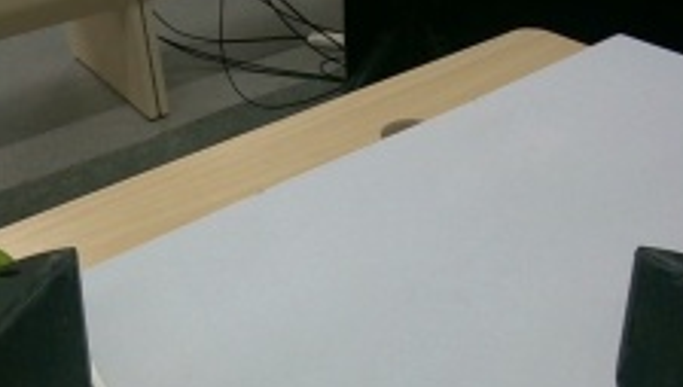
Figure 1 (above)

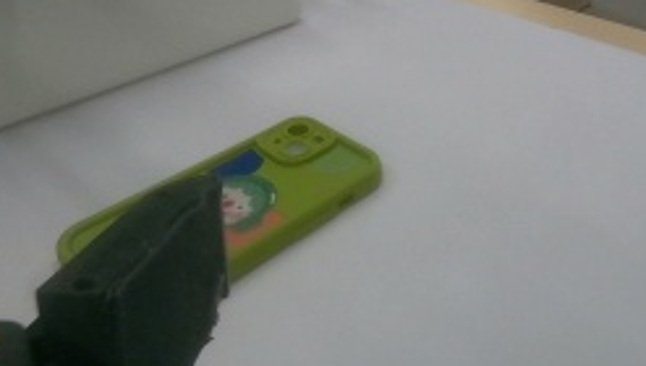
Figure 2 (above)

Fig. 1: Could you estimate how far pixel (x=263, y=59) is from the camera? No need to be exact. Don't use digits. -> two hundred ten centimetres
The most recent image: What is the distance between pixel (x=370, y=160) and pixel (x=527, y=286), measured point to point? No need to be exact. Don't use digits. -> eleven centimetres
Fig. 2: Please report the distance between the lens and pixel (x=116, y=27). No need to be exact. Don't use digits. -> forty centimetres
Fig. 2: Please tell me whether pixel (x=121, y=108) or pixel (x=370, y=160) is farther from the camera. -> pixel (x=121, y=108)
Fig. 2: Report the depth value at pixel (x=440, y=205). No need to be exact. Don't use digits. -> thirty centimetres
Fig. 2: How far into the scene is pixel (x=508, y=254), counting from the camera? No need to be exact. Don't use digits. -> twenty-six centimetres
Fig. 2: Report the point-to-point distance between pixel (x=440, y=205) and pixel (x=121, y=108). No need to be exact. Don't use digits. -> twenty-three centimetres
